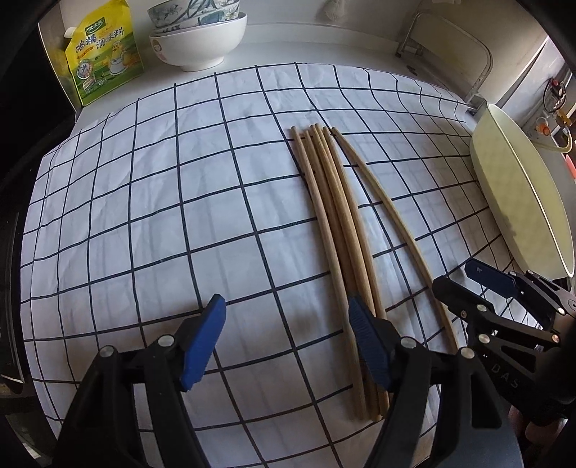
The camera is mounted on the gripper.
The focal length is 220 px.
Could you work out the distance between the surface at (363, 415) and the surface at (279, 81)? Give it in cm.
Best guess: 31.4 cm.
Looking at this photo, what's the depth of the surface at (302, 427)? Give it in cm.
Depth: 10.3 cm.
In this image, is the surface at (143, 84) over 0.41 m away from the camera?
no
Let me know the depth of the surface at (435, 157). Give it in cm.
The surface at (435, 157) sits about 20.2 cm away.
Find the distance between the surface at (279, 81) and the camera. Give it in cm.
About 20.0 cm.
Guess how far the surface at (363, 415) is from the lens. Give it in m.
The depth is 0.106 m.
